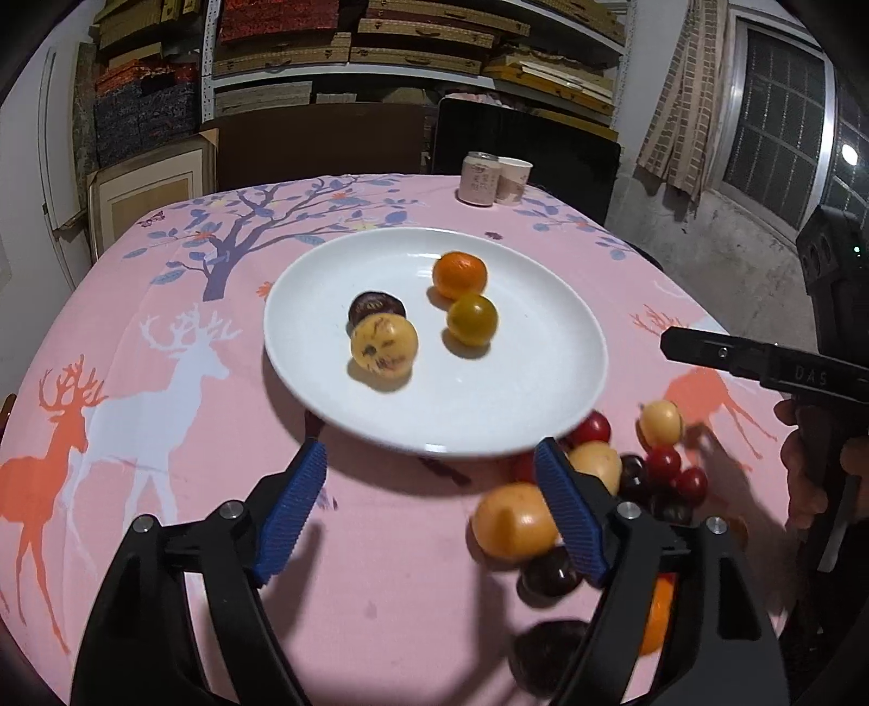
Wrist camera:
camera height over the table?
17.0 cm

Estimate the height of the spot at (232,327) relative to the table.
0.0 cm

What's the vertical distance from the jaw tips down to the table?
5.5 cm

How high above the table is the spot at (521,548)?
2.3 cm

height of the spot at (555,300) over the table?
2.2 cm

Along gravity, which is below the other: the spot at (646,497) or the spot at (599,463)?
the spot at (646,497)

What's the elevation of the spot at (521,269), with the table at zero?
2.5 cm

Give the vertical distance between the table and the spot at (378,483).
0.0 cm

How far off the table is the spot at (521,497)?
2.8 cm

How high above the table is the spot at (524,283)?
1.7 cm

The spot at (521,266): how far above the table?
2.7 cm

